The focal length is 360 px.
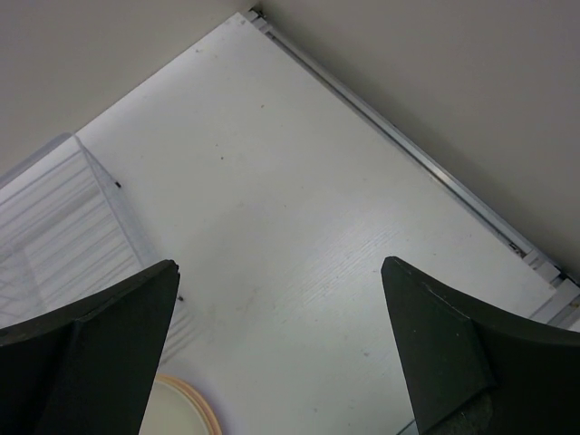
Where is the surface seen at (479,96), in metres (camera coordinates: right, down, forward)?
(0.203, -0.133, 0.382)

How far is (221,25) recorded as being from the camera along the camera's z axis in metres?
0.671

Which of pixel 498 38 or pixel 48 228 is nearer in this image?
pixel 498 38

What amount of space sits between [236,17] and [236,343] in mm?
580

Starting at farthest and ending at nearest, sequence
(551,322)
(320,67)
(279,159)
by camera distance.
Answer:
(320,67)
(279,159)
(551,322)

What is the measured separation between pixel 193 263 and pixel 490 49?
0.437 m

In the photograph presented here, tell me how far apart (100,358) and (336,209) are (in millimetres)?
429

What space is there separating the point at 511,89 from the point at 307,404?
40.4cm

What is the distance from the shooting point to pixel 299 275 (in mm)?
479

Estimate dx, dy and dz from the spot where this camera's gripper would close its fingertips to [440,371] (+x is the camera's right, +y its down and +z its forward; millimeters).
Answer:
(44, 20, -57)

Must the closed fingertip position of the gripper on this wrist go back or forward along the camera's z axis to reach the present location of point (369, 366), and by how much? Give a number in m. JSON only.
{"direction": "forward", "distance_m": 0.275}

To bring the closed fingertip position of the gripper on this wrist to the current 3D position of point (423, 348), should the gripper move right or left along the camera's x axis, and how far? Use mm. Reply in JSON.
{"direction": "right", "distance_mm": 44}

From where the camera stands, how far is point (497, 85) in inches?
13.91

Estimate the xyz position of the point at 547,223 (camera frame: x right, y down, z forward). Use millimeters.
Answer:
(308, 4, 426)

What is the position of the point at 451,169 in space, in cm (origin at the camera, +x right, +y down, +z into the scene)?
(23.3, -7.3, 52.0)

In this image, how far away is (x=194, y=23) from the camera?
2.081 ft

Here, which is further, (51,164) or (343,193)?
(51,164)

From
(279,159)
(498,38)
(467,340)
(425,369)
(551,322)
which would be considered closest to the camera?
(467,340)

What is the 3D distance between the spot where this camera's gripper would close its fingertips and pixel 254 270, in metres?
0.351

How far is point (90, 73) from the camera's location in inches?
23.36

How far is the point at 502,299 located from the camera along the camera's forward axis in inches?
16.69

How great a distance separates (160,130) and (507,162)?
0.522m

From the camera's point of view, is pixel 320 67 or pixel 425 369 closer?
pixel 425 369

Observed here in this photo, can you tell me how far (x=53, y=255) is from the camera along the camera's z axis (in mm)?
567

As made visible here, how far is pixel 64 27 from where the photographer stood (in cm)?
52.1

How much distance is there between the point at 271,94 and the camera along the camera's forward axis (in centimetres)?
59.2

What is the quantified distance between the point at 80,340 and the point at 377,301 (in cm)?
40.5
